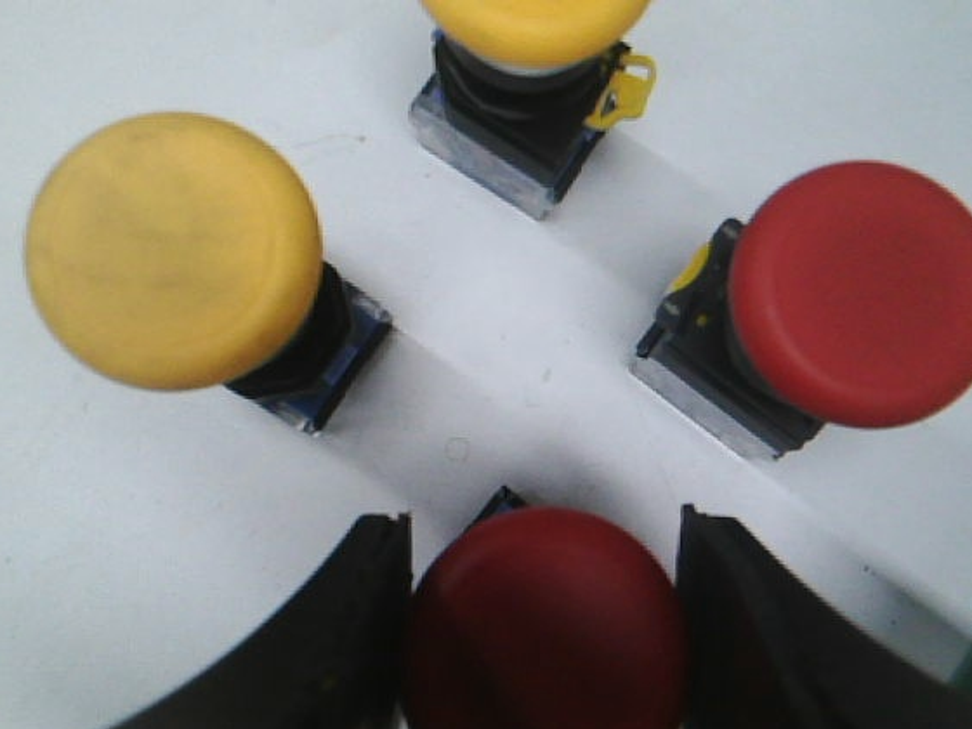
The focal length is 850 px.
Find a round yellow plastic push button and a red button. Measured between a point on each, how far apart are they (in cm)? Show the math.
Round yellow plastic push button: at (176, 250), depth ≈ 11.2 cm
Red button: at (865, 290), depth ≈ 11.9 cm
Offset across the image ≈ 9.3 cm
Depth offset = 11.9 - 11.2 = 0.7 cm
Distance = sqrt(offset across the image^2 + depth offset^2) = sqrt(9.3^2 + 0.7^2) = 9.3 cm
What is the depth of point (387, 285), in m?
0.190
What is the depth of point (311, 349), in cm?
14.8
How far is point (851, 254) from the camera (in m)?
0.119
